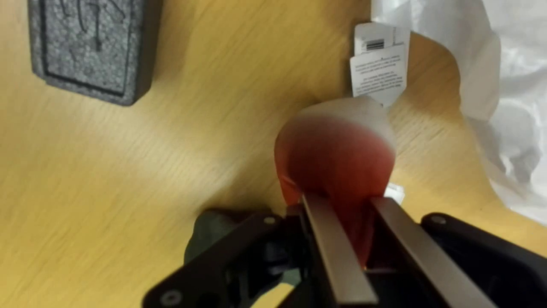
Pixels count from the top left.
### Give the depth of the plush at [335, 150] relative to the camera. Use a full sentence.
Relative to the camera, the plush at [335, 150] sits at a depth of 12.9 cm.

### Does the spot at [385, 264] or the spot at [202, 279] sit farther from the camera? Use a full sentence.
Of the spot at [385, 264] and the spot at [202, 279], the more distant from the viewpoint is the spot at [385, 264].

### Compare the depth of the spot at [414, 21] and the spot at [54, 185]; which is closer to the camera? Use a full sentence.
Weighing the spot at [414, 21] against the spot at [54, 185] for camera distance, the nearer is the spot at [414, 21].

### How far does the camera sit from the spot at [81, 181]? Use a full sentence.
In camera coordinates, the spot at [81, 181] has a depth of 23.5 cm.

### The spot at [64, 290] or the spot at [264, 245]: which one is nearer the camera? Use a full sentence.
Of the spot at [264, 245] and the spot at [64, 290], the one nearer the lens is the spot at [264, 245].

